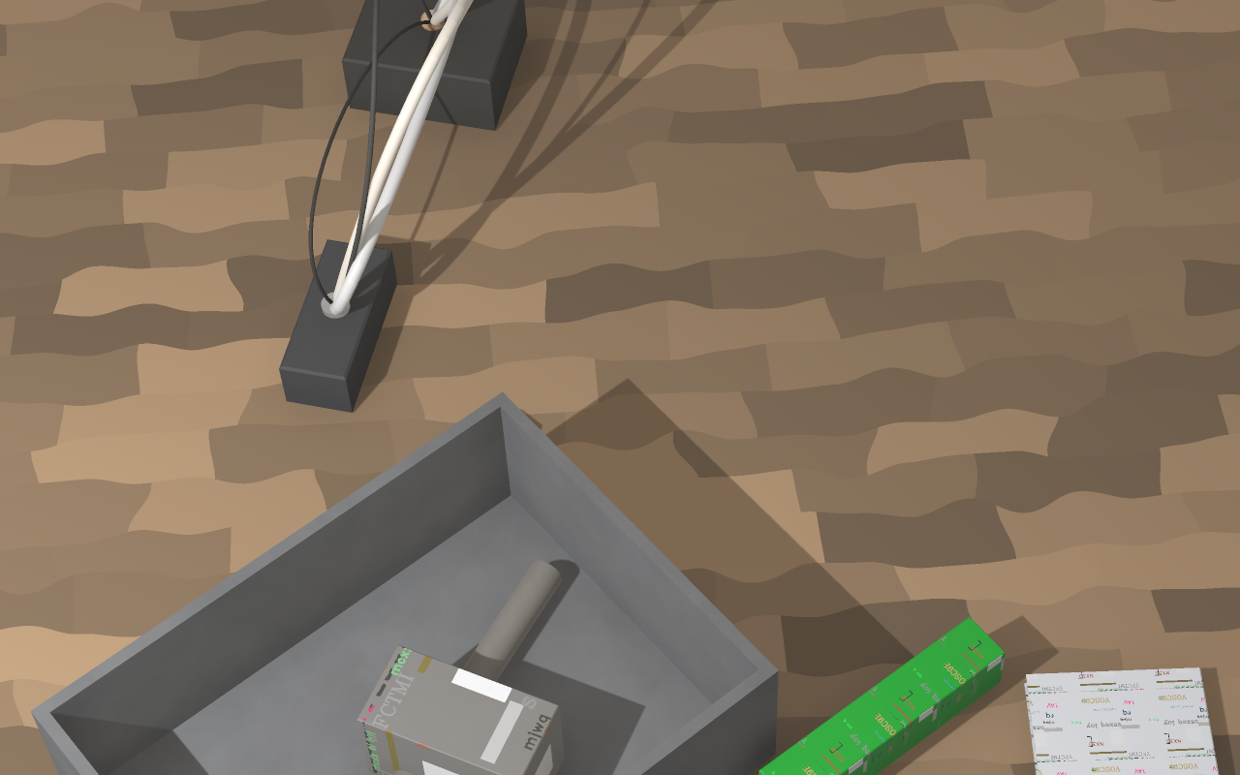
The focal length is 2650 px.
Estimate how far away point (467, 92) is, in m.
2.170
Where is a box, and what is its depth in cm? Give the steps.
Pixel: (455, 723)
Opposite edges: (362, 710), (559, 710)
Size in the image = 559 − 362 = 197 px
Physical size ≈ 13.4 cm
Depth = focal length × physical size / size in the image = 2650 × 13.4 / 197 = 180.3 cm
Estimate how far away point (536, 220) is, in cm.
214.8
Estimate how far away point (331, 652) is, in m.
1.919
